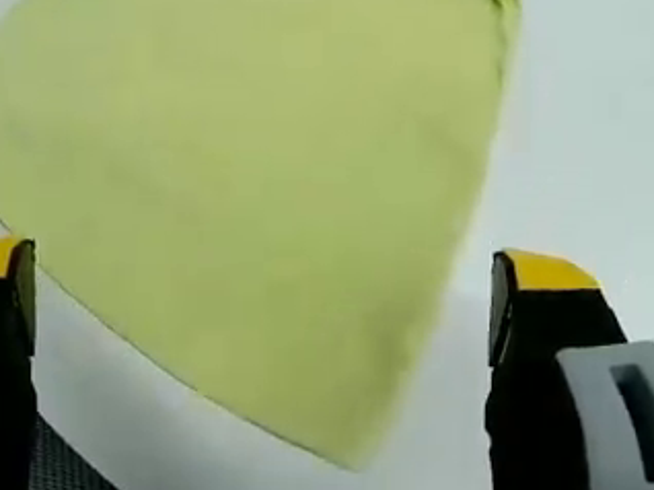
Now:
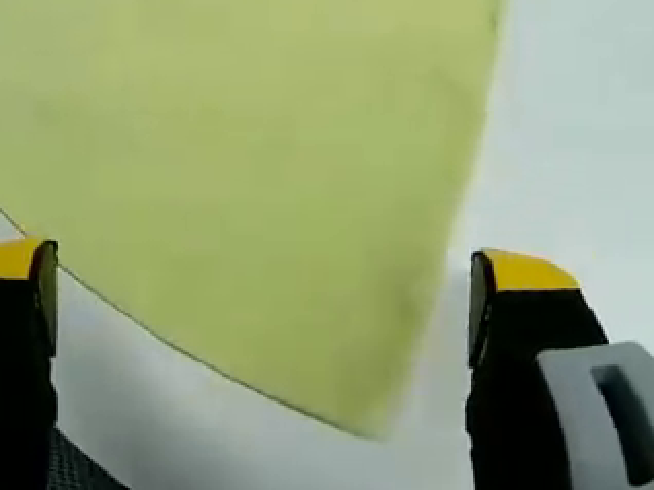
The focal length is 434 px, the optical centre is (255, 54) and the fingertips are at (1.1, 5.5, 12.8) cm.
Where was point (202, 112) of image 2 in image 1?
[212, 158]
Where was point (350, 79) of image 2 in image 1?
[356, 131]
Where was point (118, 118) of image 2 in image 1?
[131, 159]
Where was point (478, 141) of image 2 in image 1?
[478, 190]
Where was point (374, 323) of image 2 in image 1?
[366, 363]
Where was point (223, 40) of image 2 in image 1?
[234, 87]
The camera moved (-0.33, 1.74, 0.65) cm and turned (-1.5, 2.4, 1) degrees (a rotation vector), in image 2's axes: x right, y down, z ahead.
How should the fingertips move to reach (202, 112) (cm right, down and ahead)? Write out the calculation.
In image 1: (212, 158)
Lens distortion: too large to triangulate
Estimated depth ≈ 18.2 cm
Right of the camera = (x − centre x) × depth / focal length = (202 − 255) × 18.2 / 434 = -2.2 cm
Down from the camera = (y − centre y) × depth / focal length = (112 − 54) × 18.2 / 434 = 2.4 cm
From the fingertips = (right, down, depth) − fingertips = (-2.2, 2.4, 18.2) − (1.1, 5.5, 12.8) = (-3.3, -3.1, 5.4) cm
Between the fingers? no
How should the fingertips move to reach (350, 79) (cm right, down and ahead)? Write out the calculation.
In image 1: (356, 131)
Lens distortion: small
Without the rotation = (356, 131) rotated by (1.5, -2.4, -1) degrees = (338, 117)
Disparity in y = 117 − 79 = 38 px
Pixels from centre = 117 − 54 = 63 px
Depth = (focal length × move down − pixels from centre × move ahead) / disparity = (434 × 1.74 − 63 × 0.65) / 38 = (755.16 − 40.95) / 38 = 714.21 / 38 = 18.8 cm
Right of the camera = (x − centre x) × depth / focal length = (350 − 255) × 18.8 / 434 = 4.1 cm
Down from the camera = (y − centre y) × depth / focal length = (79 − 54) × 18.8 / 434 = 1.1 cm
From the fingertips = (right, down, depth) − fingertips = (4.1, 1.1, 18.8) − (1.1, 5.5, 12.8) = (3.0, -4.4, 6.0) cm
Between the fingers? no
